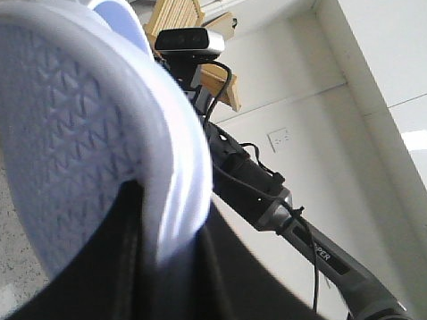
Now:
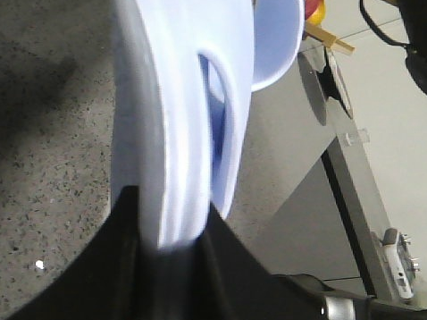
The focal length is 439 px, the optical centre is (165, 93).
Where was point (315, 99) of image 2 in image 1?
hidden
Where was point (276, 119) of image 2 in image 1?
hidden
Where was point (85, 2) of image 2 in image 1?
out of view
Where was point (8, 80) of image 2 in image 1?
out of view
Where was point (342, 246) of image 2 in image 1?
out of view
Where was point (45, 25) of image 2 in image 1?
out of view
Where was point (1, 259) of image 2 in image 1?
out of view
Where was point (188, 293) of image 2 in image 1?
on the gripper
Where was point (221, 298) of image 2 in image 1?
on the gripper
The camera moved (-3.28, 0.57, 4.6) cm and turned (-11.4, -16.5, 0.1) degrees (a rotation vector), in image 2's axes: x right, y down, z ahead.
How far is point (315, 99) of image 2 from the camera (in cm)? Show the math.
Match in image 1: hidden, so can't triangulate
Depth ≈ 118.5 cm
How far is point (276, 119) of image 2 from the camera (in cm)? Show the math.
Match in image 1: hidden, so can't triangulate
Depth ≈ 76.9 cm
